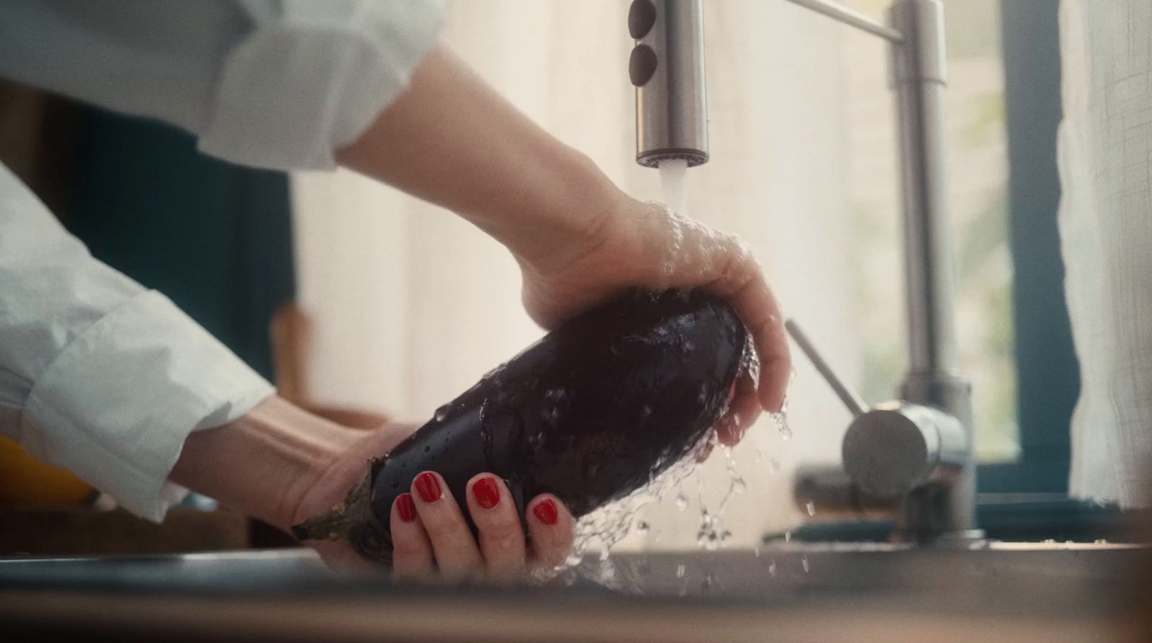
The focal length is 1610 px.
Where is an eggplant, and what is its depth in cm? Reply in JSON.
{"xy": [566, 415], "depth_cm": 68.8}
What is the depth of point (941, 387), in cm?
87.0
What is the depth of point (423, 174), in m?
0.585
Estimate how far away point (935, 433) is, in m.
0.825
